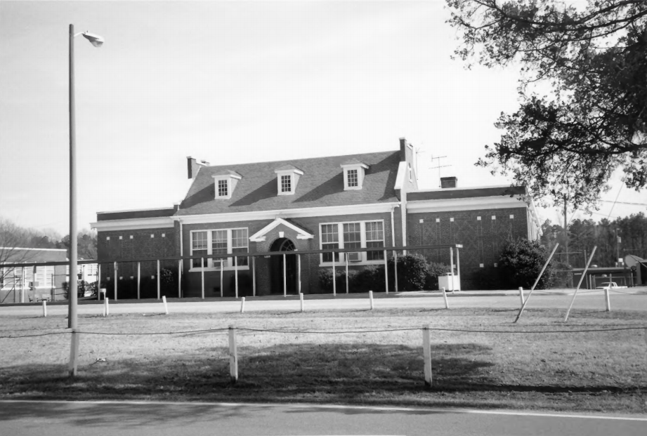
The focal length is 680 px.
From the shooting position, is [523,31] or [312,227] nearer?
[523,31]

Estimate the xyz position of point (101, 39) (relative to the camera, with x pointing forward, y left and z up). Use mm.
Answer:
(19578, 6427, 5166)

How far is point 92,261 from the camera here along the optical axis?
43.5m

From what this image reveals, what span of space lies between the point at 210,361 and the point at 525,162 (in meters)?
7.42

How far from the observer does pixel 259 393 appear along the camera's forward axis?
11219 mm

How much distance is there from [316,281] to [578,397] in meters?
32.4

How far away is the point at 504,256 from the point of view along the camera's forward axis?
39.7 meters

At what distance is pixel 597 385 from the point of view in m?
11.1

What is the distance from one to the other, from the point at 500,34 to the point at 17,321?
22.1 meters

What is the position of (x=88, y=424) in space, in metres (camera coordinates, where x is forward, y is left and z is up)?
(8.88, 3.09, -2.71)

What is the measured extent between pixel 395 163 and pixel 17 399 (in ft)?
117

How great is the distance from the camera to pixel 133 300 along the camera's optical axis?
39969 mm

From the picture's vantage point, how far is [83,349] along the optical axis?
16266 millimetres

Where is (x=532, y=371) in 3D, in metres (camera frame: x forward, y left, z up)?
(12.18, -3.76, -2.77)

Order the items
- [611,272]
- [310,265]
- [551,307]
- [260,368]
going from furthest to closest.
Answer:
1. [611,272]
2. [310,265]
3. [551,307]
4. [260,368]

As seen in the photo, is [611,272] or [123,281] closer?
[123,281]

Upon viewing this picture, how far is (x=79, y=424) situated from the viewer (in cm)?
890

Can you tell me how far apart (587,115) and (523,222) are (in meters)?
29.4

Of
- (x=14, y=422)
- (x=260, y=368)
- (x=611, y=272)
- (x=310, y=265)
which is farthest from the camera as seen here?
(x=611, y=272)

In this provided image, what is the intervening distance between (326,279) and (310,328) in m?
21.8

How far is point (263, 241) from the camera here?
4325cm

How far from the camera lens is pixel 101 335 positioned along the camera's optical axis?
19.3 m

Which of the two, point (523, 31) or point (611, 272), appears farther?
point (611, 272)
